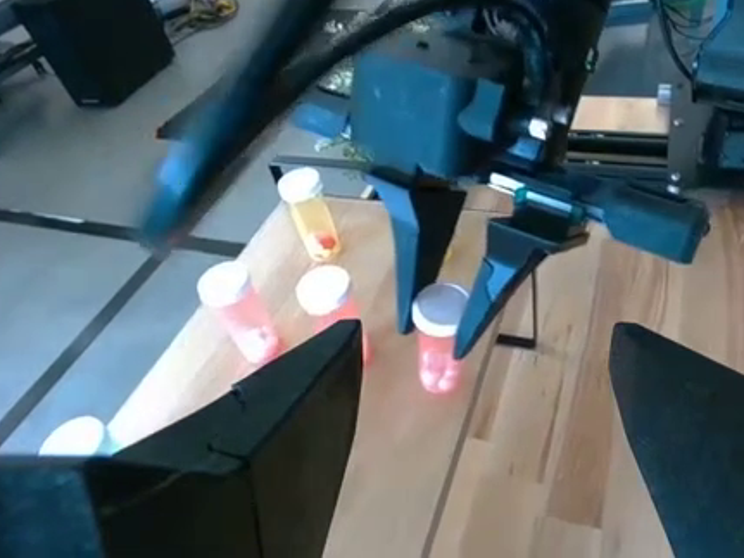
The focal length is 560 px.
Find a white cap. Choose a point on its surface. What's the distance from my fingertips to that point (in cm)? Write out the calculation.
Where the fingertips would meet: at (499, 349), depth ≈ 11.0 cm
White cap: at (441, 299), depth ≈ 27.1 cm
Forward = object depth − fingertip depth = 27.1 − 11.0 = 16.1 cm
Right of the fingertips ≈ -1.3 cm
Down from the fingertips ≈ 0.4 cm
Total distance = √(forward² + right² + down²) = √(16.1² + (-1.3)² + 0.4²) = 16.2 cm
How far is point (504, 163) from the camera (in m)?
0.24
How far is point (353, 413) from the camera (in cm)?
10.0
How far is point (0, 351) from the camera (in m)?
1.74
